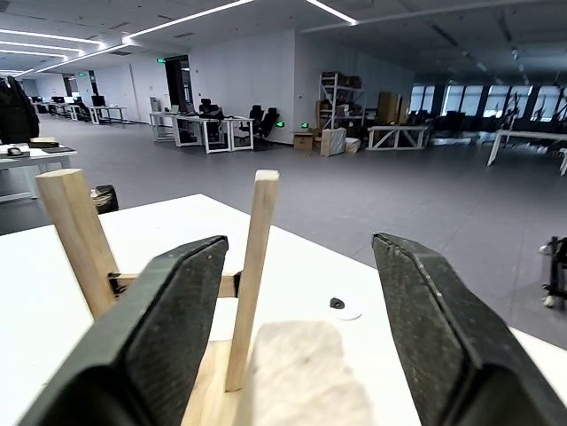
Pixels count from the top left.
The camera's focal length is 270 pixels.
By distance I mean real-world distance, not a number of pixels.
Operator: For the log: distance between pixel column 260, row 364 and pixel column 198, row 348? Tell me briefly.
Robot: Around 10.7in, point to point.
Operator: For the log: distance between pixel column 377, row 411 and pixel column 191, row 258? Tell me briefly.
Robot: Around 11.4in, point to point.
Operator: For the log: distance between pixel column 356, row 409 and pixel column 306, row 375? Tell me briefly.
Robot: Around 2.4in, point to point.
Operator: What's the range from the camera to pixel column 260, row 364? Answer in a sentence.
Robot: I'd estimate 12.5in.
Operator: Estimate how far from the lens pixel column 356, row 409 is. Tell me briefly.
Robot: Estimated at 10.8in.
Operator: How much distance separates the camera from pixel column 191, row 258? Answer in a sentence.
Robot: It's 3.0in away.
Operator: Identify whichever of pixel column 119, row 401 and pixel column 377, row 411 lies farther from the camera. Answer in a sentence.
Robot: Pixel column 377, row 411 is deeper.
